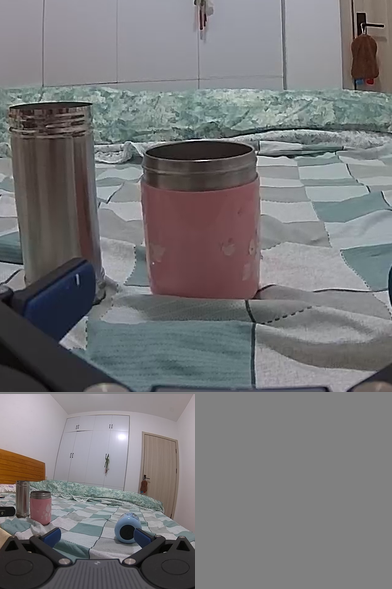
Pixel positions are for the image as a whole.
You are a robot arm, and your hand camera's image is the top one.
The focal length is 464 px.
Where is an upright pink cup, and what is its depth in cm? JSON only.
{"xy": [202, 226], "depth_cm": 28.6}
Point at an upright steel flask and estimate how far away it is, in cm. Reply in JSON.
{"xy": [54, 196], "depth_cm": 28.2}
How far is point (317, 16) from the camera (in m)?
2.27
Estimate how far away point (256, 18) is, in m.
2.27
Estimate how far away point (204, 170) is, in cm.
28.6
